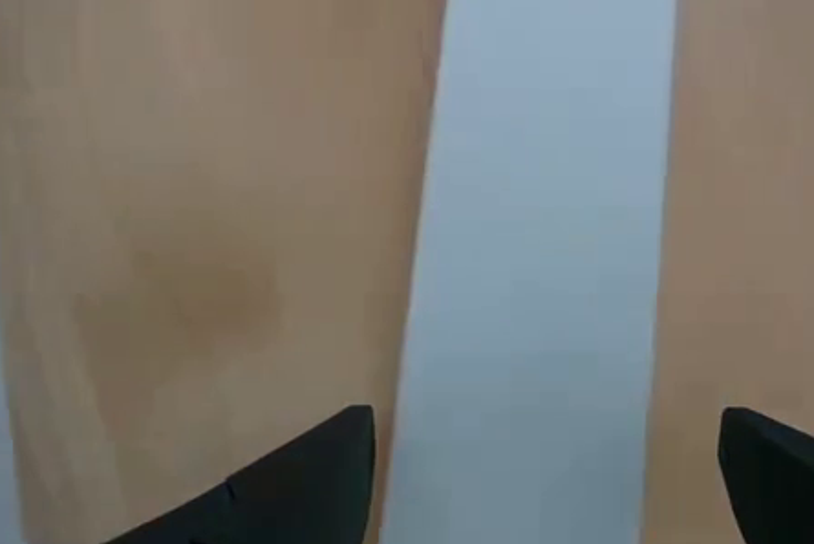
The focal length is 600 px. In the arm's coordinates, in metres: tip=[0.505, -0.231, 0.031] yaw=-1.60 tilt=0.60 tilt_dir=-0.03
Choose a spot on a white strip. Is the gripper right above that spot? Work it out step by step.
White strip: at (514, 482)
Going straight down, the gripper lands at: (533, 441)
Offset right in the image ≈ -0.004 m
Offset up in the image ≈ -0.009 m
Image right, in the arm's axes = (cos(yaw), sin(yaw)) = (cos(-1.60), sin(-1.60)) = (-0.029, -1.000)
Image up, in the arm's axes = (-sin(yaw), cos(yaw)) = (1.000, -0.029)
Move = offset right × image right + offset up × image up = -0.004 × (-0.029, -1.000) + (-0.009) × (1.000, -0.029) = (-0.009, 0.004) m
Target = tip + move = (0.505, -0.231) + (-0.009, 0.004) = (0.496, -0.227) m
Distance to move = √((-0.009)² + 0.004²) = 0.010 m
Lined up (within 0.02 m)? 0.010 < 0.02, so yes
